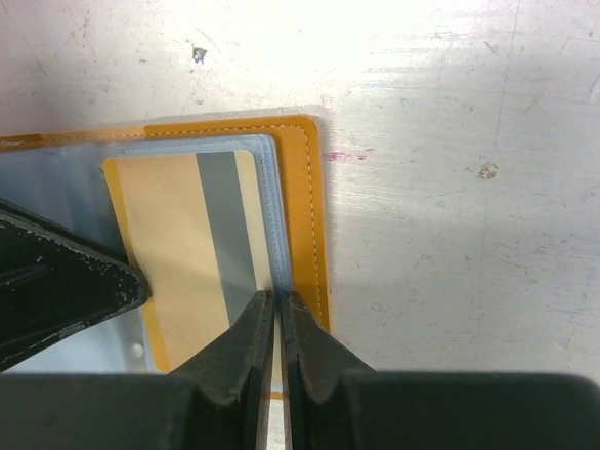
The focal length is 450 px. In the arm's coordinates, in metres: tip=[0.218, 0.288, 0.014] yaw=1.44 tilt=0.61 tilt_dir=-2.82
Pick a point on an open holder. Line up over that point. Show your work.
Open holder: pixel (305, 205)
Going straight down, the gripper lands at: (282, 289)
Gap right in the image ~ 0.009 m
Gap up in the image ~ 0.032 m
Image right, in the arm's axes = (cos(yaw), sin(yaw)) = (cos(1.44), sin(1.44)) = (0.130, 0.991)
Image up, in the arm's axes = (-sin(yaw), cos(yaw)) = (-0.991, 0.130)
Move = gap right * image right + gap up * image up = 0.009 * (0.130, 0.991) + 0.032 * (-0.991, 0.130) = (-0.031, 0.013) m
New position = tip + move = (0.218, 0.288) + (-0.031, 0.013) = (0.187, 0.301) m
Length of the move = sqrt((-0.031)**2 + 0.013**2) = 0.034 m
Lined up before moving (within 0.02 m)? 0.034 >= 0.02, so no
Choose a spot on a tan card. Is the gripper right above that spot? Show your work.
Tan card: pixel (182, 236)
Going straight down, the gripper lands at: (282, 289)
Gap right in the image ~ -0.035 m
Gap up in the image ~ 0.019 m
Image right, in the arm's axes = (cos(yaw), sin(yaw)) = (cos(1.44), sin(1.44)) = (0.130, 0.991)
Image up, in the arm's axes = (-sin(yaw), cos(yaw)) = (-0.991, 0.130)
Move = gap right * image right + gap up * image up = -0.035 * (0.130, 0.991) + 0.019 * (-0.991, 0.130) = (-0.023, -0.032) m
New position = tip + move = (0.218, 0.288) + (-0.023, -0.032) = (0.195, 0.256) m
Length of the move = sqrt((-0.023)**2 + (-0.032)**2) = 0.039 m
Lined up (within 0.02 m)? 0.039 >= 0.02, so no
